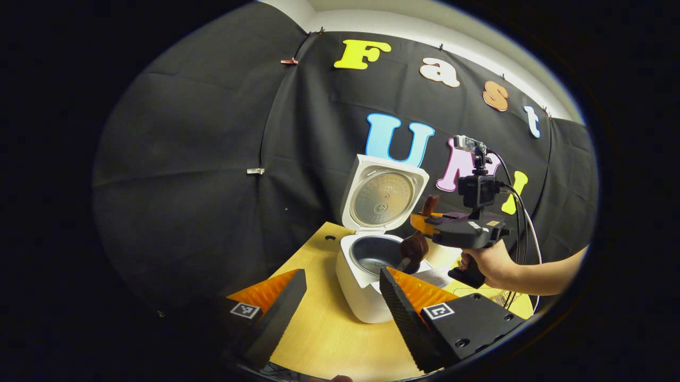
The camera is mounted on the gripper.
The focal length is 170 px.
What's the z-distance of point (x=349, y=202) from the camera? The z-distance from the camera to point (x=349, y=202) is 17.7 inches.
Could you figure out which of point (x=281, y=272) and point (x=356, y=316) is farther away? Of point (x=281, y=272) and point (x=356, y=316), the one with the larger depth is point (x=281, y=272).
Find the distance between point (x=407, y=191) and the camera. Point (x=407, y=191) has a depth from the camera of 18.8 inches.
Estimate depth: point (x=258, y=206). The depth of point (x=258, y=206) is 34.0 inches.
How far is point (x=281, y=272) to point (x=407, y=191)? The straight-line distance between point (x=281, y=272) and point (x=407, y=191) is 18.4 inches.
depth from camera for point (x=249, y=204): Along the camera's viewing axis, point (x=249, y=204) is 31.6 inches out.
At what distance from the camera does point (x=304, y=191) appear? As far as I can tell, point (x=304, y=191) is 34.6 inches from the camera.
